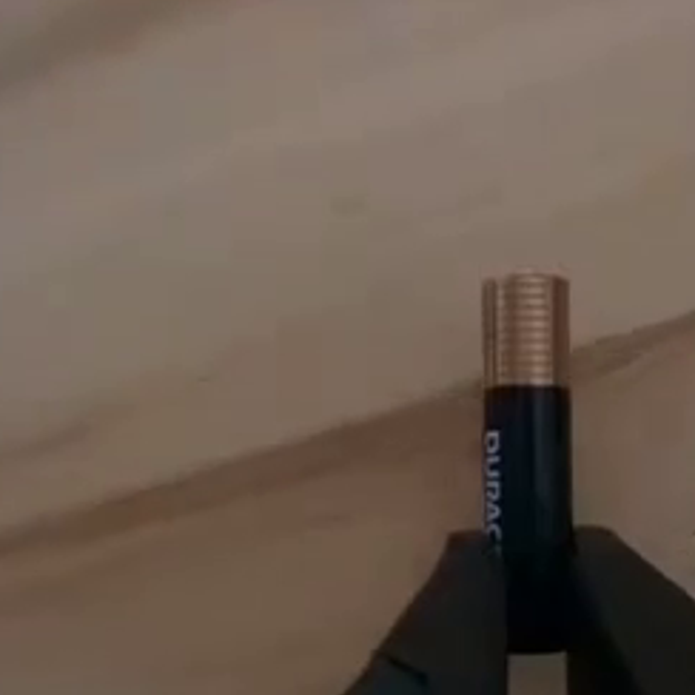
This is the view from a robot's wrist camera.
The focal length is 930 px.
I'm curious how long the black copper-capped battery is. Answer in a sentence. Answer: I'd say 4.3cm.
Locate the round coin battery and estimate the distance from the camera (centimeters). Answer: There isn't a round coin battery in this view.
